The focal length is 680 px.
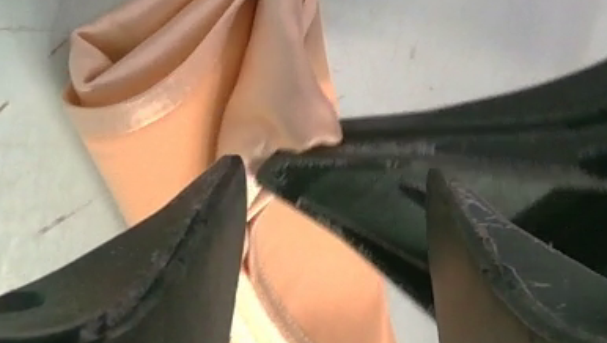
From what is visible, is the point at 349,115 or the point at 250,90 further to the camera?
the point at 349,115

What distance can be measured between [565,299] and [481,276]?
18 mm

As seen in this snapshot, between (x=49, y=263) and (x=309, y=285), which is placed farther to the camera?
(x=309, y=285)

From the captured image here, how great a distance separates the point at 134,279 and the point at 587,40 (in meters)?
0.520

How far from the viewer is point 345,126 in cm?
17.0

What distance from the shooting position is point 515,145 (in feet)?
0.525

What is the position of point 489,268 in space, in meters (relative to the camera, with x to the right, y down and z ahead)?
(0.025, 0.013, 0.090)

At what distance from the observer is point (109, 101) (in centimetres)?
16.5

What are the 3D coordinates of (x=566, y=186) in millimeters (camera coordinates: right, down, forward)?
(63, 4, 159)

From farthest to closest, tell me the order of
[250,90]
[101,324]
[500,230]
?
[250,90]
[500,230]
[101,324]

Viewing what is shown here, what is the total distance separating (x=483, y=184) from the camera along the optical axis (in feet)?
0.529

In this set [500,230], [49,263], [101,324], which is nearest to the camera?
[101,324]

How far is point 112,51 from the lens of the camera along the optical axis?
171 millimetres

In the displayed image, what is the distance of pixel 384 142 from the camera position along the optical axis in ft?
0.541

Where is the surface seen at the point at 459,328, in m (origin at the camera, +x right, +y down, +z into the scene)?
(0.026, 0.025, 0.113)

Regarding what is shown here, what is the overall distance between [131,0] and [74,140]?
0.039m

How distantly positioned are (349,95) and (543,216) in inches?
4.83

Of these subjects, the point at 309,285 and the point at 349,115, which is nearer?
the point at 309,285

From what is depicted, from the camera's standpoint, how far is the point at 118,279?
3.47 inches

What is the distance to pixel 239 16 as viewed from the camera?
0.175 m

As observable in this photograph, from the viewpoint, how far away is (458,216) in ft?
0.373

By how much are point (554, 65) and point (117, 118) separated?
1.290 ft

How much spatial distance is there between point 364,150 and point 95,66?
0.225 ft
